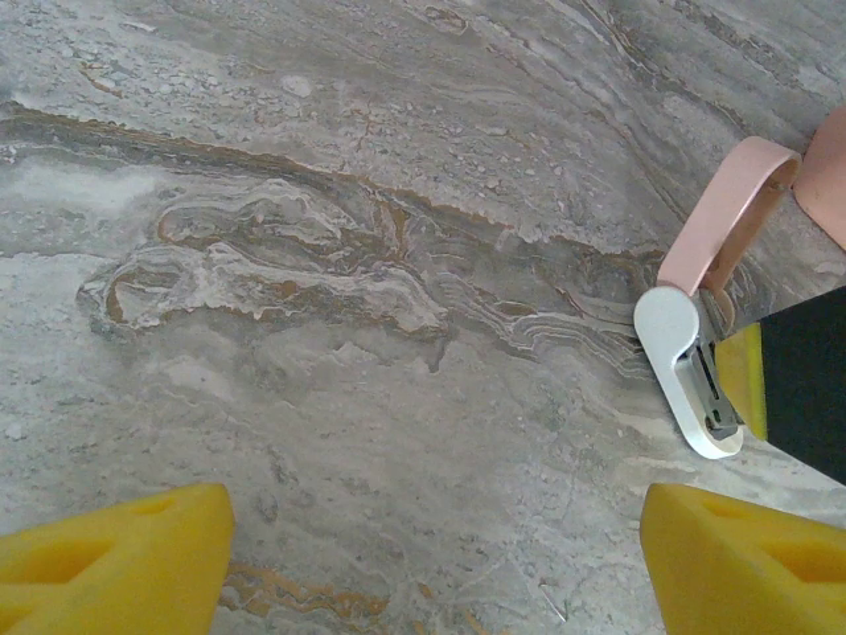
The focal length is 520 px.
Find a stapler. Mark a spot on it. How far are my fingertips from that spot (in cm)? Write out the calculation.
Where the fingertips would meet: pixel (436, 513), depth ≈ 9.3 cm
Stapler: pixel (682, 316), depth ≈ 18.4 cm
Ahead = object depth − fingertip depth = 18.4 − 9.3 = 9.1 cm
Right of the fingertips ≈ 8.9 cm
Down from the fingertips ≈ -3.6 cm
Distance = √(ahead² + right² + down²) = √(9.1² + 8.9² + (-3.6)²) = 13.2 cm
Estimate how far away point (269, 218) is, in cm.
16.4
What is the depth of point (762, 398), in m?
0.149
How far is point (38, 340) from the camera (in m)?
0.126
